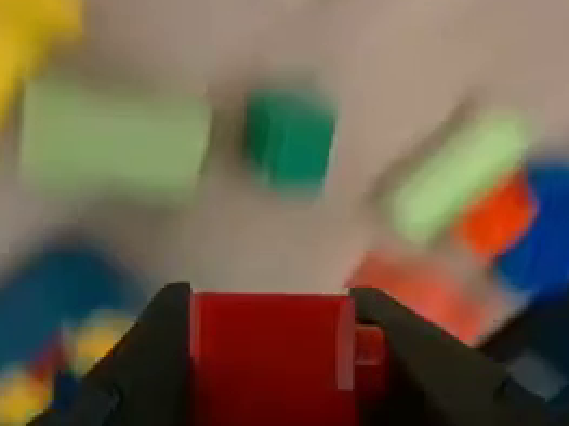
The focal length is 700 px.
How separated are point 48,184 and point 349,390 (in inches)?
7.77

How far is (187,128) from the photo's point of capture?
0.23 m

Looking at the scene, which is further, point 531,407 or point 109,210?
point 109,210

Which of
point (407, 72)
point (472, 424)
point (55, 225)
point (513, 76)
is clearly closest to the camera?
point (472, 424)

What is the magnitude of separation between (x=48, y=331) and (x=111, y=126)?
7.4 cm

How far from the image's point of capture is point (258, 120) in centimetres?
26.4

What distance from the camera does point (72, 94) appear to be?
0.729 feet

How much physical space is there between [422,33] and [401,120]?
37mm

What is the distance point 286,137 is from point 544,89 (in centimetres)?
13.9

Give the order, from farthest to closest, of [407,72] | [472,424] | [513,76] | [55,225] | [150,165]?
[513,76] > [407,72] > [55,225] > [150,165] > [472,424]

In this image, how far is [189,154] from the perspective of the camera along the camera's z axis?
235 millimetres

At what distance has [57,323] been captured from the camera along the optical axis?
23.4 centimetres

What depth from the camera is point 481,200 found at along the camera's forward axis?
31.3 centimetres

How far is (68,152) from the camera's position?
8.69 inches

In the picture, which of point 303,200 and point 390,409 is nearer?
point 390,409

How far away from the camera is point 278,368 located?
0.259ft

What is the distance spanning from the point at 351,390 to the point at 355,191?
235 millimetres

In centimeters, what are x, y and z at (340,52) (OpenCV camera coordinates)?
(2.1, -6.2, 27.5)

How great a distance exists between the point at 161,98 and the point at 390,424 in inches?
7.51

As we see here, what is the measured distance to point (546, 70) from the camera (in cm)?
32.3

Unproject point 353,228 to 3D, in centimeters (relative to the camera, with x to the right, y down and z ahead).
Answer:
(3.0, 0.7, 32.3)

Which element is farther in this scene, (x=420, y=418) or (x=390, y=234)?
(x=390, y=234)

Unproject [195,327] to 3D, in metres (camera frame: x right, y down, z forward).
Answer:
(-0.010, 0.013, 0.080)
